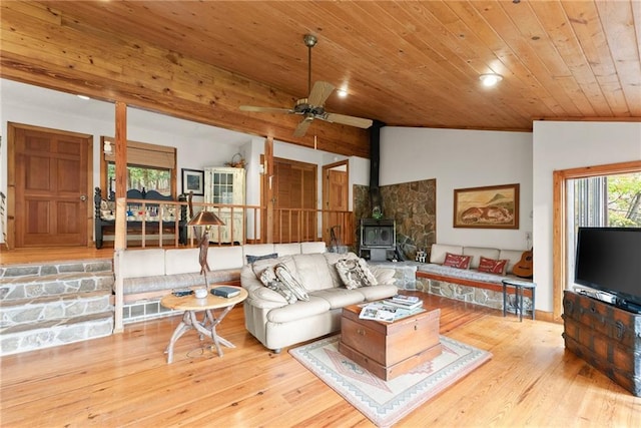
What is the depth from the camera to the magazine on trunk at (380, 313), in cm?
262.4
